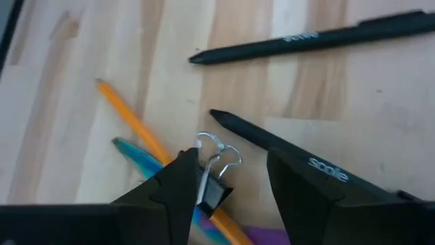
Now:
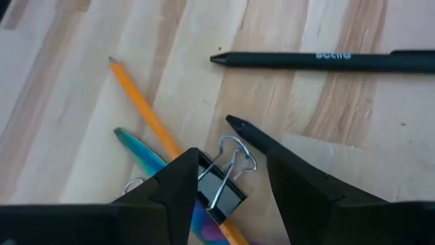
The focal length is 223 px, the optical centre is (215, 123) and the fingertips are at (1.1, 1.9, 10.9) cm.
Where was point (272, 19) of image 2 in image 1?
[242, 12]
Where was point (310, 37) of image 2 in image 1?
[279, 23]
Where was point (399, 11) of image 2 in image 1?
out of view
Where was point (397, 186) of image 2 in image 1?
[381, 155]
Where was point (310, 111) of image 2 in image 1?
[287, 93]
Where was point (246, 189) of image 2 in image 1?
[232, 180]
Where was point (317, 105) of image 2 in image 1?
[293, 86]
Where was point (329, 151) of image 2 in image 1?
[310, 128]
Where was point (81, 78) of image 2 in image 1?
[77, 101]
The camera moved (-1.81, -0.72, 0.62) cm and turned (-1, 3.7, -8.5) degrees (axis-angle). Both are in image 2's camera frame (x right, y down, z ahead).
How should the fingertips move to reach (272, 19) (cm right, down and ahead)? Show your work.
Same point in image 1: (242, 12)
Lens distortion: small
Corrected for the turn = (242, 12) rotated by (1, -3.7, 8.5) degrees = (244, 12)
Disparity in x = 244 - 272 = -28 px
Pixels from centre = 244 - 215 = 29 px
Depth = (focal length * move right - pixels from centre * move ahead) / disparity = (223 * (-1.81) - 29 * 0.62) / (-28) = (-403.63 - 17.98) / (-28) = -421.61 / (-28) = 15.1 cm
Right of the camera = (x - centre x) * depth / focal length = (272 - 215) * 15.1 / 223 = 3.9 cm
Down from the camera = (y - centre y) * depth / focal length = (19 - 123) * 15.1 / 223 = -7.0 cm
Offset = (right, down, depth) - fingertips = (3.9, -7.0, 15.1) - (1.1, 1.9, 10.9) = (2.8, -8.9, 4.2) cm
If I closed now, would that point be between the fingertips? no
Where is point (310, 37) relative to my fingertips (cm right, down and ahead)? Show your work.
Same point in image 1: (279, 23)
Lens distortion: small
Corrected for the turn = (279, 23) rotated by (1, -3.7, 8.5) degrees = (278, 30)
Disparity in x = 278 - 310 = -32 px
Pixels from centre = 278 - 215 = 63 px
Depth = (focal length * move right - pixels from centre * move ahead) / disparity = (223 * (-1.81) - 63 * 0.62) / (-32) = (-403.63 - 39.06) / (-32) = -442.69 / (-32) = 13.8 cm
Right of the camera = (x - centre x) * depth / focal length = (310 - 215) * 13.8 / 223 = 5.9 cm
Down from the camera = (y - centre y) * depth / focal length = (37 - 123) * 13.8 / 223 = -5.3 cm
Offset = (right, down, depth) - fingertips = (5.9, -5.3, 13.8) - (1.1, 1.9, 10.9) = (4.8, -7.2, 2.9) cm
If I closed now, would that point be between the fingertips? no
